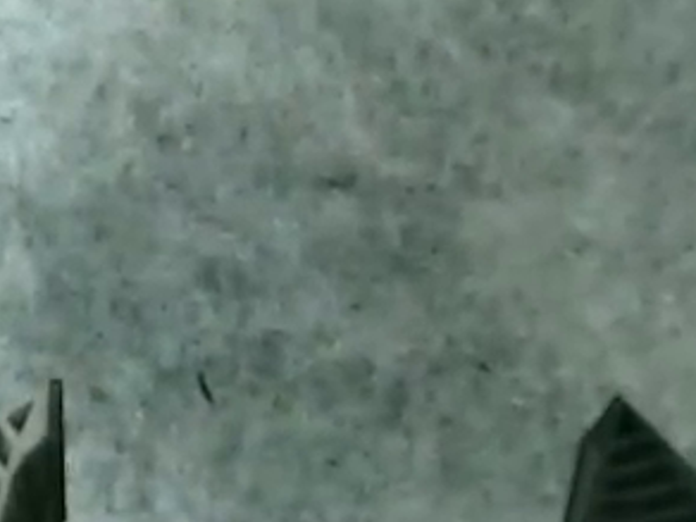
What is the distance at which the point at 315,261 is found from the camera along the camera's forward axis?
12.6 centimetres

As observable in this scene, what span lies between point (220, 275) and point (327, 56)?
2.8cm

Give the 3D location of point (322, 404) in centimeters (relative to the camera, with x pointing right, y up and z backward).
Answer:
(-0.3, -1.7, -13.0)

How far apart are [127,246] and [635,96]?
61mm

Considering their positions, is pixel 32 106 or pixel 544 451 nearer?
pixel 32 106

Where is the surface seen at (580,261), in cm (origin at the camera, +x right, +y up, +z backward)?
(2.7, 0.0, -13.4)

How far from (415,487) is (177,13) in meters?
0.064

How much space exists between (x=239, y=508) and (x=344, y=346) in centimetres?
2.4

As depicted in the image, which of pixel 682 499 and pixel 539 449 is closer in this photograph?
pixel 682 499

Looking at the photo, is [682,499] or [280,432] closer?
[682,499]

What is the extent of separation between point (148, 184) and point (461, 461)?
0.052 meters

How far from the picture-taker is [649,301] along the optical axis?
13.7 centimetres

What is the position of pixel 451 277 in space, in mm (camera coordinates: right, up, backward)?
(12, -2, -130)

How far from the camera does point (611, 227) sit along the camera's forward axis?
0.438ft

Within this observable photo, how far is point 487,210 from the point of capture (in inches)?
5.09

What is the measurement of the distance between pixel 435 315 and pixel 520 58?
0.031m

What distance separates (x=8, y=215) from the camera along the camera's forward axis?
0.383 ft

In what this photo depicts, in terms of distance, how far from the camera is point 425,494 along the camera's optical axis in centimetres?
13.6

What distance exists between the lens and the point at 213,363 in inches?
4.97

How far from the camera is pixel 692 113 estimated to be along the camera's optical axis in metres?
0.132

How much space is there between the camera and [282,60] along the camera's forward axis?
120mm
